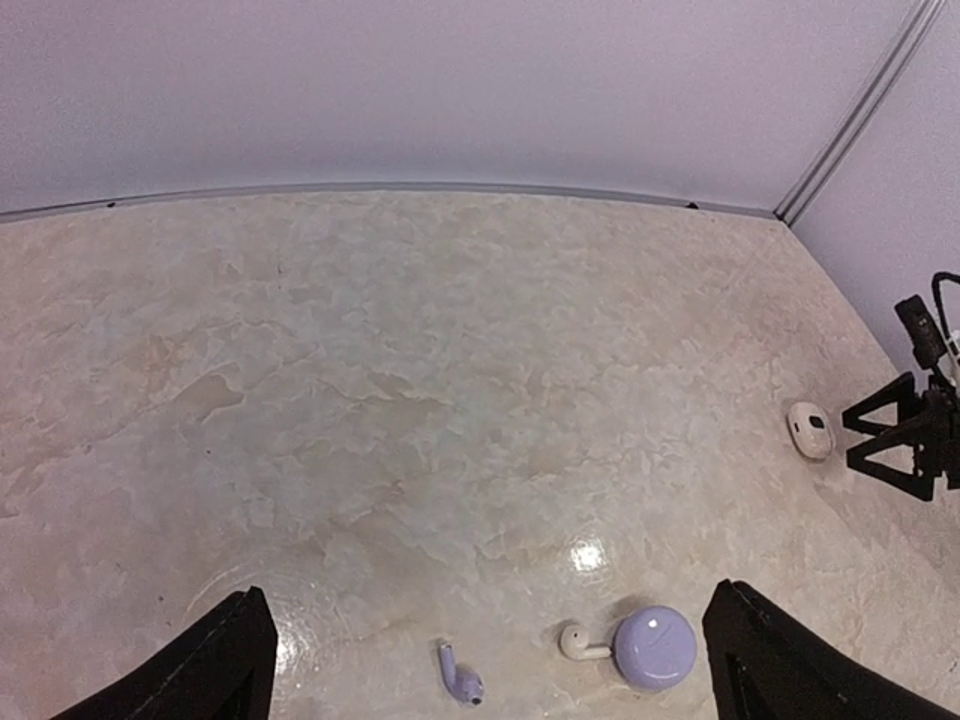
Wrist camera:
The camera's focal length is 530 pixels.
Depth-wise, along the approach, the lilac earbud at pixel x=461, y=681 lies in front of the fingers by 7 cm.
Taken left-right from the claw, the lilac earbud at pixel x=461, y=681 is located 1 cm to the left.
Projected onto the approach axis, the distance from the fingertips to the white earbud at pixel x=575, y=641 comes to 10 cm.
Aligning the TCP with the white earbud at pixel x=575, y=641 requires a shift to the right.
In the wrist view, the vertical jog that puts the tool tip in line with the white earbud at pixel x=575, y=641 is 16 cm down.
